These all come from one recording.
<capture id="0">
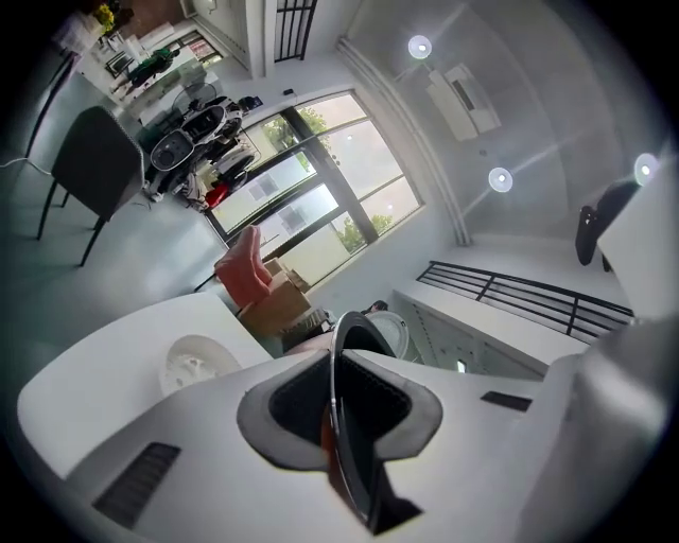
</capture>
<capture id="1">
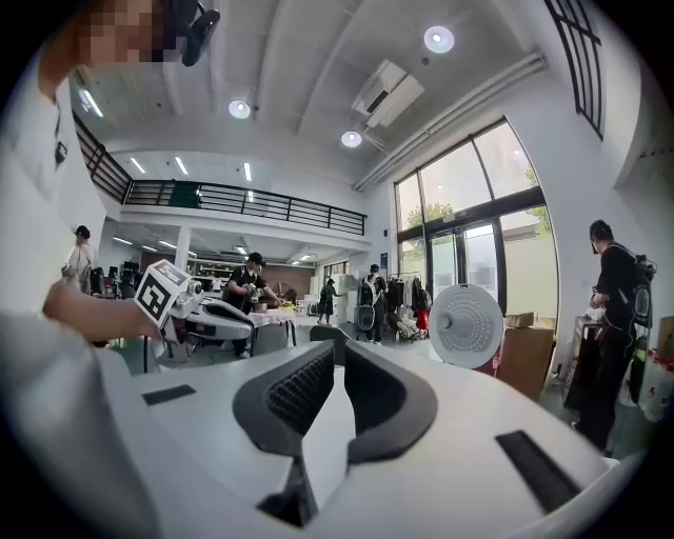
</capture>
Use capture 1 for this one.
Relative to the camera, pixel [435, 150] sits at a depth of 3.08 meters.
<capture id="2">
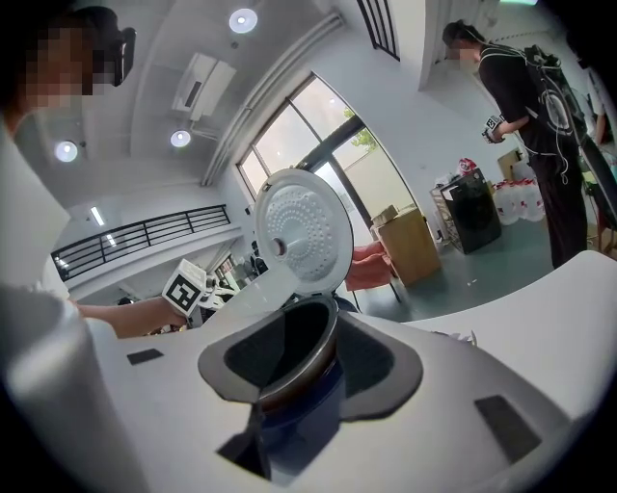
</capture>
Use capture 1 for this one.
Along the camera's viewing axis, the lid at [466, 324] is 0.40 meters out.
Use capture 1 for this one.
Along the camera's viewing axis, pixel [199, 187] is 3.24 meters out.
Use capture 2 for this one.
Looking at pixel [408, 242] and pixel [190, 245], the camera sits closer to pixel [408, 242].
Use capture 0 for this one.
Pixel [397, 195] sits 3.51 meters from the camera.
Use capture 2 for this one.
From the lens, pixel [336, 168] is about 2.84 meters away.
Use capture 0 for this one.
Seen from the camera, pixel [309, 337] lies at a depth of 2.20 meters.
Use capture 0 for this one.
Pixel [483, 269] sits 2.50 meters from the camera.
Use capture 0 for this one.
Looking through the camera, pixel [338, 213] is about 3.19 meters away.
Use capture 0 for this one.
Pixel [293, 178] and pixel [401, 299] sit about 3.58 meters from each other.
